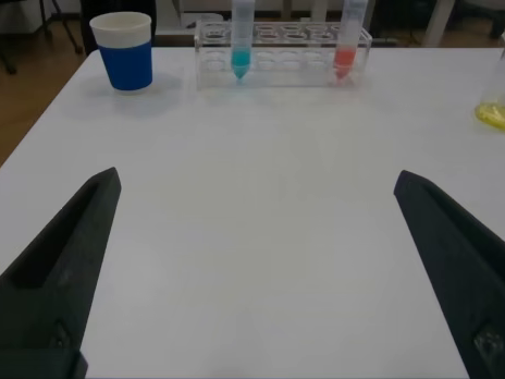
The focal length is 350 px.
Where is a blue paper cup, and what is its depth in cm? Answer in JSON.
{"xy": [131, 70], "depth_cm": 46.7}
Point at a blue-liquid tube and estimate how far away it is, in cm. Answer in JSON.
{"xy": [239, 52], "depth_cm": 48.2}
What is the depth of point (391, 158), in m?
0.39
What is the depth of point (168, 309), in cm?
25.3
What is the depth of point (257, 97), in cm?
48.9
